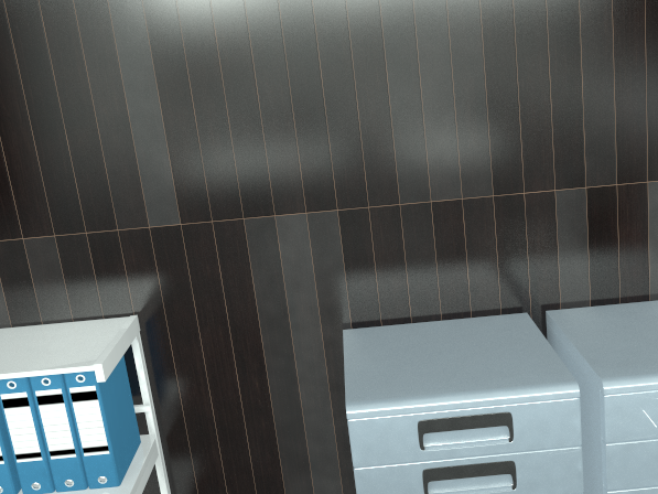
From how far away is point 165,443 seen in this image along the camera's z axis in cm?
257

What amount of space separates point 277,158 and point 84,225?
0.50 meters

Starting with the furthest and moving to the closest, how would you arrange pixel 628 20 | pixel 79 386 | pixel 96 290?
pixel 96 290
pixel 628 20
pixel 79 386

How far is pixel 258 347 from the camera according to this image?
2.50 meters

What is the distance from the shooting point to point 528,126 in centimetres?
236

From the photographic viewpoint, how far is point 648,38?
91.1 inches

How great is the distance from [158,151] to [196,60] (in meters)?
0.23

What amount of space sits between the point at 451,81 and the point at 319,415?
0.92 meters

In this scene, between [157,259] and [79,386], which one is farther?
[157,259]

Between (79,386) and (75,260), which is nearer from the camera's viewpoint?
(79,386)

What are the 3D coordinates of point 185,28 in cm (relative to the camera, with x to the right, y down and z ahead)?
(-33, -50, 232)

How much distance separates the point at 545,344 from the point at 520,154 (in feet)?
1.60

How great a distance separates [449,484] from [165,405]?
870 millimetres

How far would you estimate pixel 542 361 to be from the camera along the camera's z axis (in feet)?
6.77

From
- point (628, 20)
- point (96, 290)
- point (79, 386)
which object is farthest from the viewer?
point (96, 290)

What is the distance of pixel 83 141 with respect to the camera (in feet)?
7.78

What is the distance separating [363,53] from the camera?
2.33 meters

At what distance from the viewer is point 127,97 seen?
92.6 inches

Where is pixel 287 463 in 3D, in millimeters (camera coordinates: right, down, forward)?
(-112, 578, 2586)

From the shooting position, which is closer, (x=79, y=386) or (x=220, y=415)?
(x=79, y=386)

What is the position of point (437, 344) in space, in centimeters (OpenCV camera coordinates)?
(25, 23, 225)

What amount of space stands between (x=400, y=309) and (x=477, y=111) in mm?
525

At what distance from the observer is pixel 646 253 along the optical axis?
243 cm
